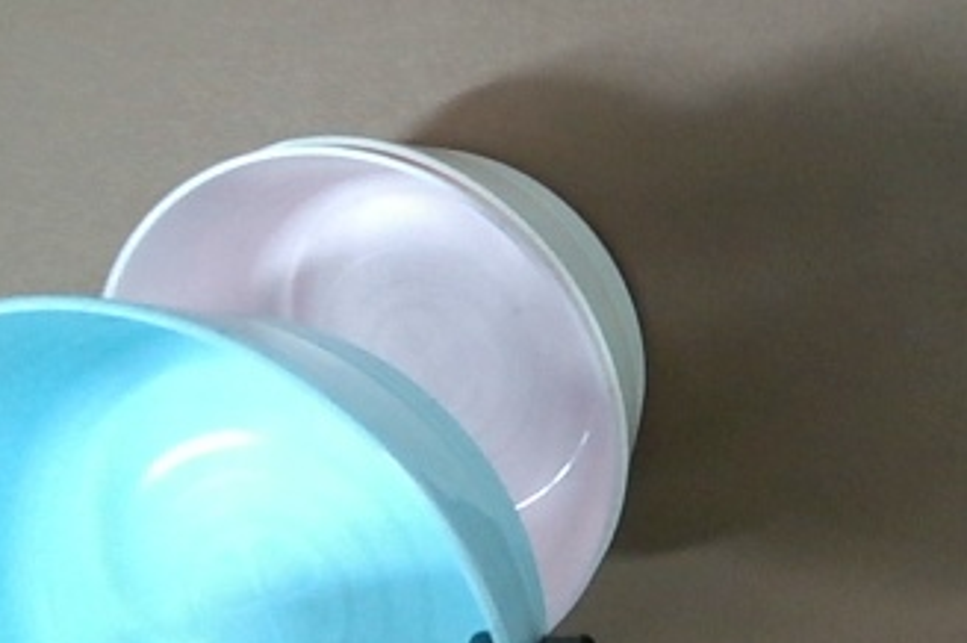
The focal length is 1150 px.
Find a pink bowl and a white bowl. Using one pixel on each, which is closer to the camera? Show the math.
Pink bowl: at (399, 325), depth ≈ 25.6 cm
White bowl: at (588, 314), depth ≈ 22.9 cm
Comparison: 22.9 < 25.6
Closer: white bowl
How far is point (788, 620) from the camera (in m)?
0.272
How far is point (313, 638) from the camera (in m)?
0.187
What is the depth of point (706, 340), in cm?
26.0
